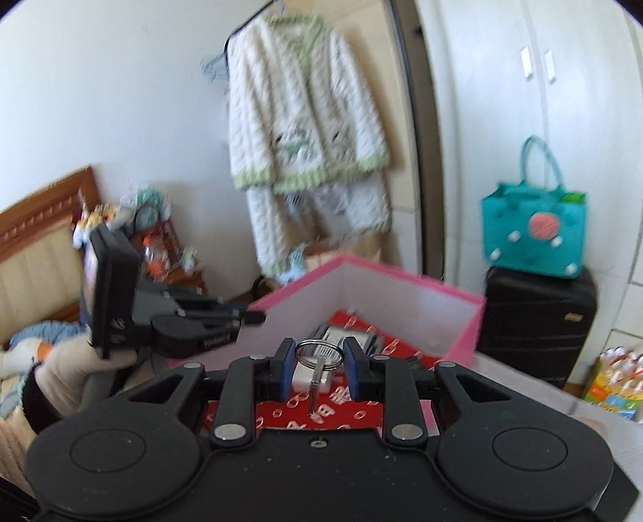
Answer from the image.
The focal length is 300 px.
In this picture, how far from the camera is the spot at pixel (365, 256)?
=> 1.20 metres.
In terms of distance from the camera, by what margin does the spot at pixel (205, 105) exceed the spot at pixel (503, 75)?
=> 0.60 metres.
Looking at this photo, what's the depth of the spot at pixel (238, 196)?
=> 1.49 metres.
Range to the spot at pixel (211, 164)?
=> 1.34 metres.
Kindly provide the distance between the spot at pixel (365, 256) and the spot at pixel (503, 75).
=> 0.86 metres.
